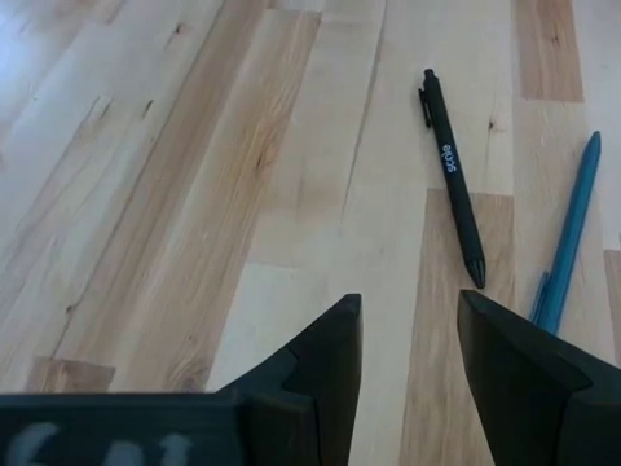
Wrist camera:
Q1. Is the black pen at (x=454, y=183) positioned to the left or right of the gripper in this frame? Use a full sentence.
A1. Relative to the end effector, the black pen at (x=454, y=183) falls on the right.

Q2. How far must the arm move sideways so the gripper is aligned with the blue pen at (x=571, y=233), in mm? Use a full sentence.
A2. Compared with the fingertips, the blue pen at (x=571, y=233) sits off to the side by 91 mm right.

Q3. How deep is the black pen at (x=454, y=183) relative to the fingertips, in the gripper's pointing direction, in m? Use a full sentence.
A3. Projected onto the approach axis, the distance from the fingertips to the black pen at (x=454, y=183) comes to 0.124 m.

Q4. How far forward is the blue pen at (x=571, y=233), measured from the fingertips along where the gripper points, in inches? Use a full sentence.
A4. Along the gripper's pointing direction, the blue pen at (x=571, y=233) lies ahead of the fingertips by 4.0 in.

